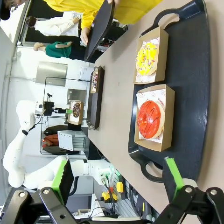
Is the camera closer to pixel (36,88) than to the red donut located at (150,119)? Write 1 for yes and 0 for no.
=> 0
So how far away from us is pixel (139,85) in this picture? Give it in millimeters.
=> 503 mm
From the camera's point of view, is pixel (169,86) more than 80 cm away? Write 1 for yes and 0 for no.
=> 0
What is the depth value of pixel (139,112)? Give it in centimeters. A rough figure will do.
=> 44 cm
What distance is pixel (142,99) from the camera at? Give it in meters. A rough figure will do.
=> 0.43 m
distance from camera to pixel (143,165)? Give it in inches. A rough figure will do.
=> 17 in
